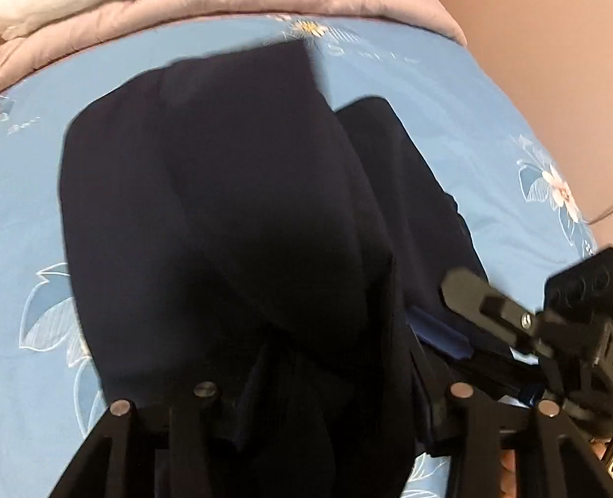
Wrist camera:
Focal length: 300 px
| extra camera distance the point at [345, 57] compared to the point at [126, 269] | 22.4 centimeters |
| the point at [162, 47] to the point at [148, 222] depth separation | 17.2 centimeters |
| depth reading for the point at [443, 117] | 34.1 centimeters |
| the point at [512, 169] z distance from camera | 33.2 centimeters |
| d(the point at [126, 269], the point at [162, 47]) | 34.9 centimeters |
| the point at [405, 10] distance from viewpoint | 42.5 centimeters |
